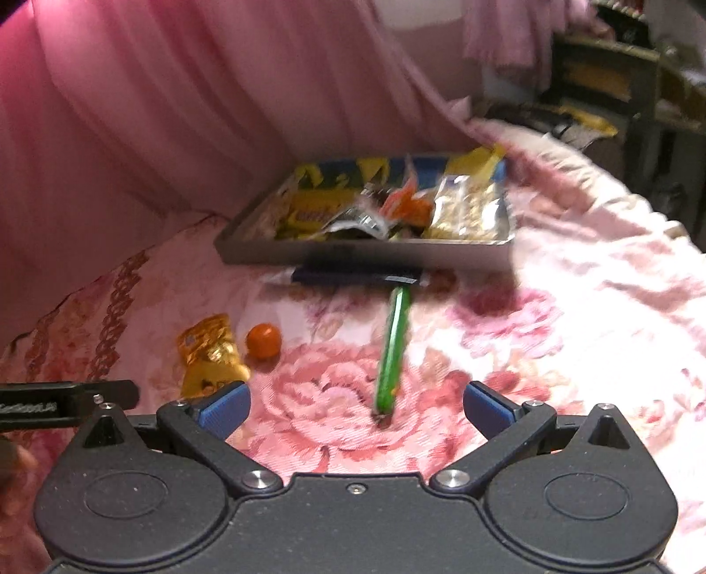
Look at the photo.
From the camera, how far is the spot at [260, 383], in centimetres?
27.4
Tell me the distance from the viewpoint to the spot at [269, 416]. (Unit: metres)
0.249
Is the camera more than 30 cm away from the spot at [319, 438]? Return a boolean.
False
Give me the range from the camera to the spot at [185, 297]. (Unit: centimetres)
37.1
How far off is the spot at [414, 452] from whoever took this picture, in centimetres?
21.8
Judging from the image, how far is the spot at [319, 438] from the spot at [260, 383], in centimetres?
7.6
